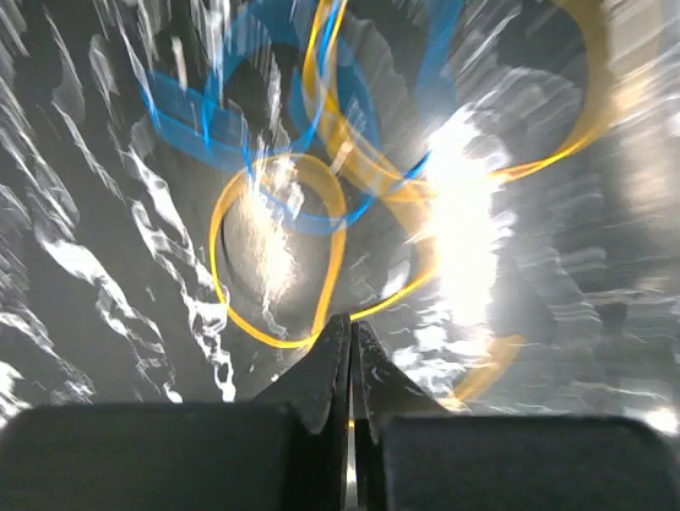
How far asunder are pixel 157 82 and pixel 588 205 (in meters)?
0.223

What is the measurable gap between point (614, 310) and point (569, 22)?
148 millimetres

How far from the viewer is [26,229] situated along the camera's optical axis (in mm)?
262

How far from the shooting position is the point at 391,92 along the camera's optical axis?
230mm

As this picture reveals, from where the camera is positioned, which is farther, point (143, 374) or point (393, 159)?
point (143, 374)

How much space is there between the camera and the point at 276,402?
3.19 inches

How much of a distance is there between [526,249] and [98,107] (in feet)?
0.748

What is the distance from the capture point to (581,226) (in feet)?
0.787

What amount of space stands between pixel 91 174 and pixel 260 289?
0.344 ft

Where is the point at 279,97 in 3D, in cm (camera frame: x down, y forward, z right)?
(-7.7, 23.5, -2.9)

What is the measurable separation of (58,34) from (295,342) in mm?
193

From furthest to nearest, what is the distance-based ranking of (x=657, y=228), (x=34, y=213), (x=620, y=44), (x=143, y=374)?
(x=143, y=374)
(x=34, y=213)
(x=657, y=228)
(x=620, y=44)

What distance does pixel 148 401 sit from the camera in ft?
0.937

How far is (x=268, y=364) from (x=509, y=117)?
184mm

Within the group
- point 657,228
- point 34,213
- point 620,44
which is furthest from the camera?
point 34,213

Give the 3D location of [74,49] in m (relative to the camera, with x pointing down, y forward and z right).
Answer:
(-0.099, 0.236, -0.128)

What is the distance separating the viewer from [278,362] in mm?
273

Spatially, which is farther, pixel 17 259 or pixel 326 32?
pixel 17 259

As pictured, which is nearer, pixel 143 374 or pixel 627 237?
pixel 627 237

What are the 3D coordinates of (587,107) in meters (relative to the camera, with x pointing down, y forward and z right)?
(-0.071, 0.225, 0.119)

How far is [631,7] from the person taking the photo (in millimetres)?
213

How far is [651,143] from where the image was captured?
0.227 meters

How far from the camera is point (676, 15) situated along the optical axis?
0.695ft
